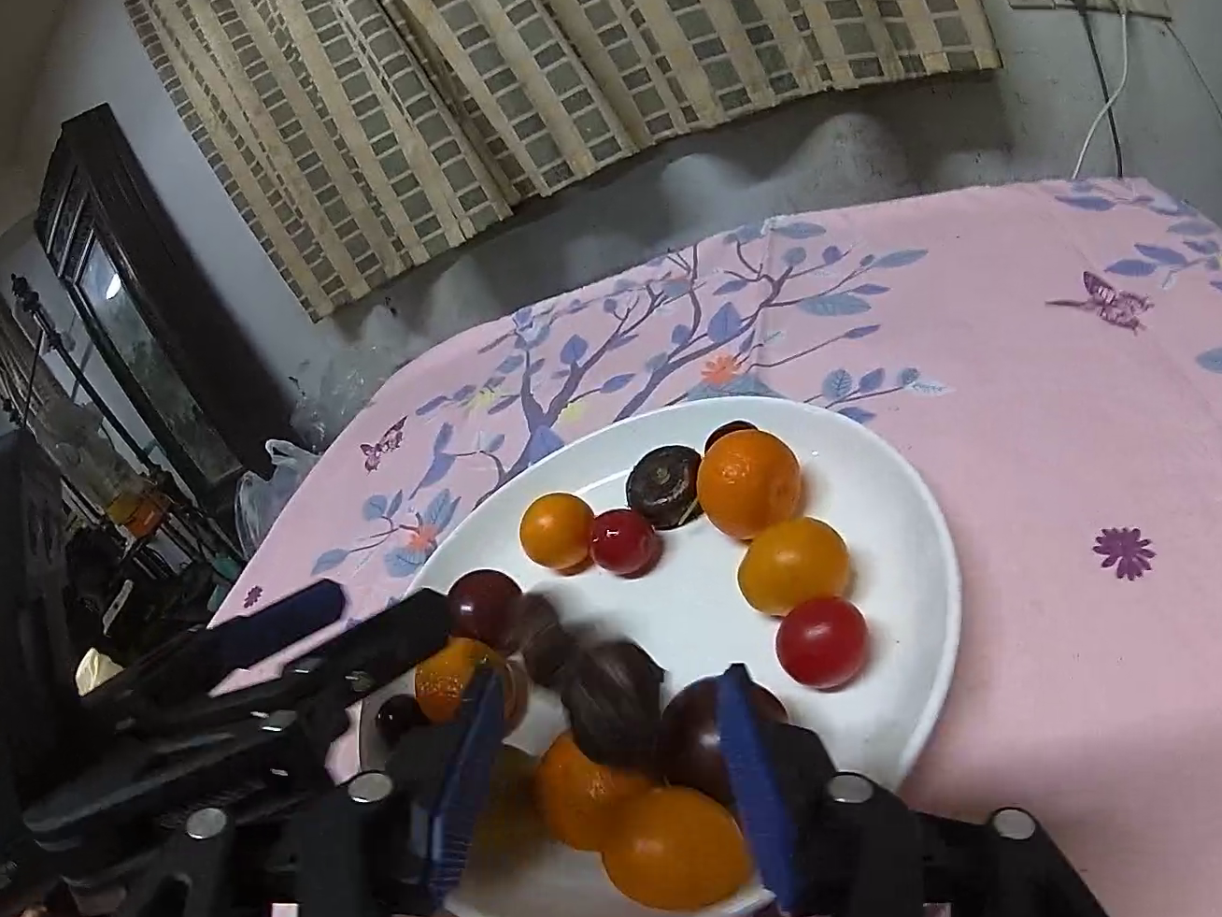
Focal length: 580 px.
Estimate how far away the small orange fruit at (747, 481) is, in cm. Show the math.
Real size ~ 4.3 cm
Edges: (703, 506), (794, 455)
Size in the image = sqrt((794 - 703)**2 + (506 - 455)**2) = 104 px
Depth = focal length * real size / size in the image = 580 * 4.3 / 104 = 24.0 cm
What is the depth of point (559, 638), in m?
0.23
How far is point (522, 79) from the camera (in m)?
0.63
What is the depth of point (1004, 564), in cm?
18.0
